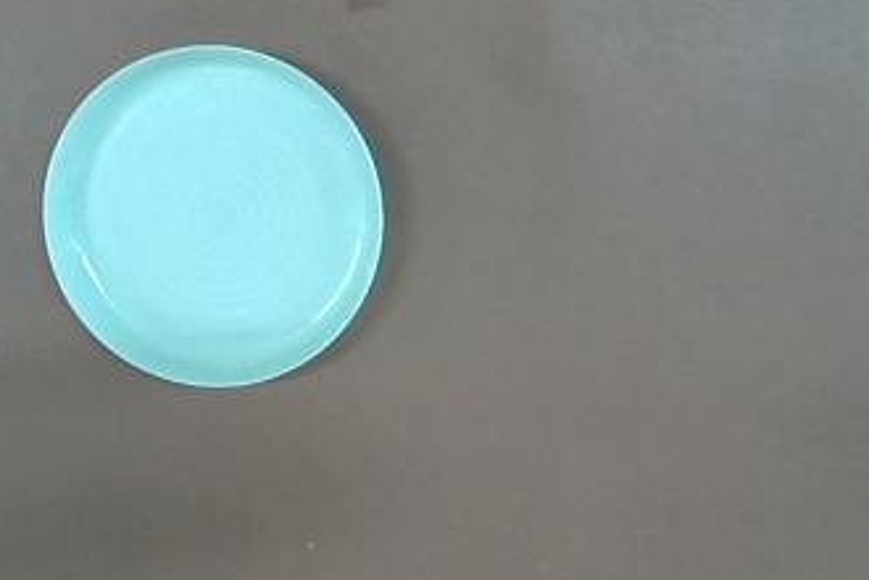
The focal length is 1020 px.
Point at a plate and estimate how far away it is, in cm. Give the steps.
Location: (209, 191)
Edges: (43, 216), (383, 216)
Size in the image = 383 - 43 = 340 px
Physical size: about 18.6 cm
Distance from the camera = focal length * physical size / size in the image = 1020 * 18.6 / 340 = 55.8 cm
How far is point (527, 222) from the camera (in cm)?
56.1
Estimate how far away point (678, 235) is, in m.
0.559
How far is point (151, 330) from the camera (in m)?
0.571
